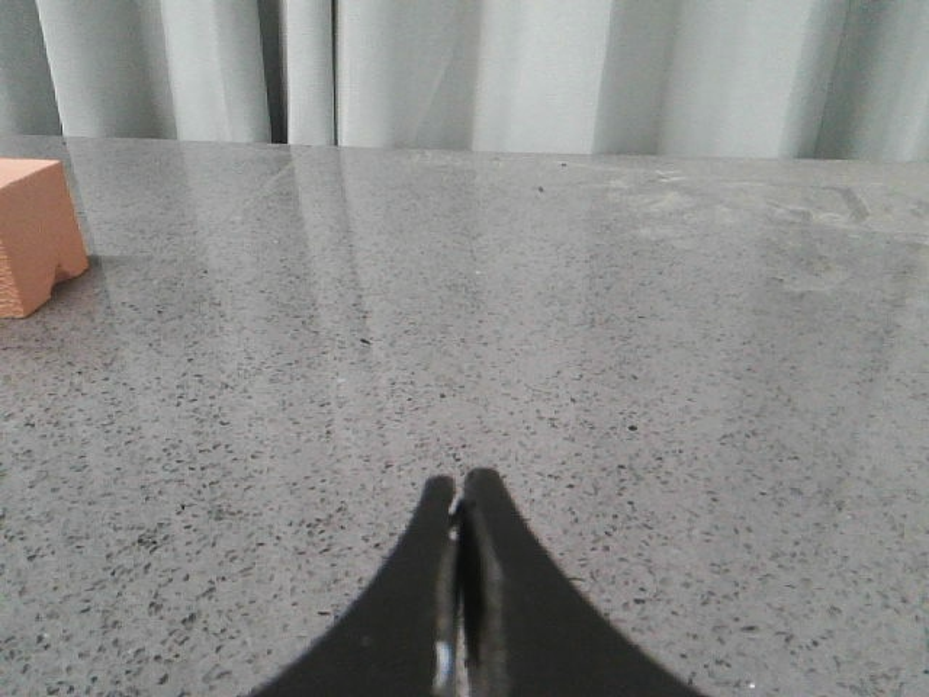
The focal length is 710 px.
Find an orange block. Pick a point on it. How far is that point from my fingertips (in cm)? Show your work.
Where the fingertips would meet: pixel (477, 527), depth ≈ 11.7 cm
Orange block: pixel (44, 253), depth ≈ 35.4 cm
Forward = object depth - fingertip depth = 35.4 - 11.7 = 23.7 cm
Right of the fingertips ≈ -20.7 cm
Down from the fingertips ≈ -7.0 cm
Distance = sqrt(forward^2 + right^2 + down^2) = sqrt(23.7^2 + (-20.7)^2 + (-7.0)^2) = 32.2 cm
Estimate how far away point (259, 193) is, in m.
0.521
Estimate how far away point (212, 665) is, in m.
0.179
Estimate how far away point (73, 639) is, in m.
0.185
